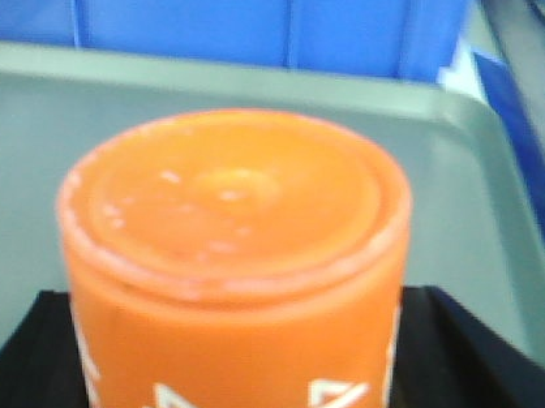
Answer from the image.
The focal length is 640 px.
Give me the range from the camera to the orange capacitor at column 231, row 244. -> It's 7 centimeters away.
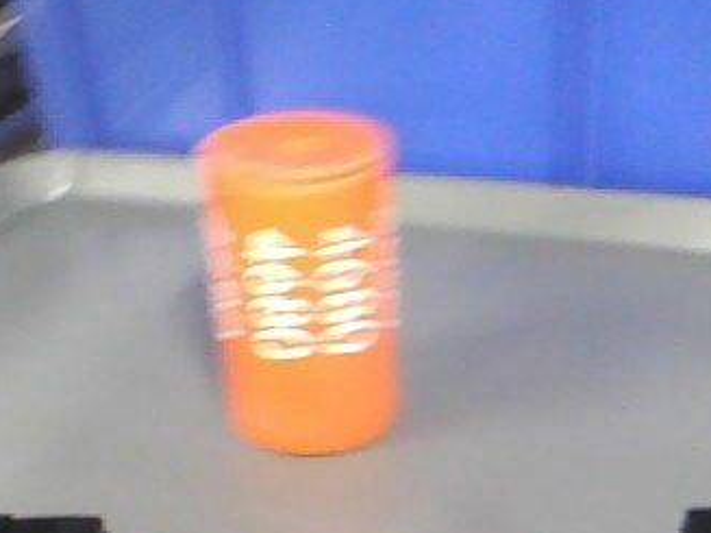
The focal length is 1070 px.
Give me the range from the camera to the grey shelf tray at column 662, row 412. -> It's 31 centimeters away.
